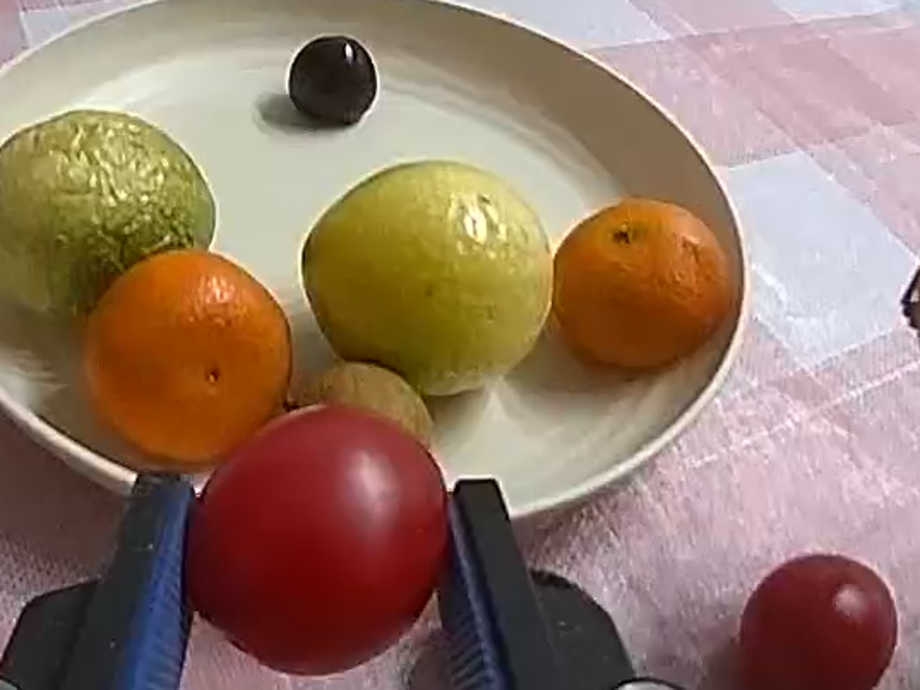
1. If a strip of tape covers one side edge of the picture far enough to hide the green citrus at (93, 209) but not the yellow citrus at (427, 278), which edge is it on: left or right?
Left
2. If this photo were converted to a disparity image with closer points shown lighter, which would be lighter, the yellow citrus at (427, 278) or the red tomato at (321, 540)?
The red tomato
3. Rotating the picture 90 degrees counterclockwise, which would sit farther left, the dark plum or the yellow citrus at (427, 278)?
The dark plum
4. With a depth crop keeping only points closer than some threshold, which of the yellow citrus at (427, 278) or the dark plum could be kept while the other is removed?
The yellow citrus
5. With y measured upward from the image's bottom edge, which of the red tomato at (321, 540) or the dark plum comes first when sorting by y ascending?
The red tomato
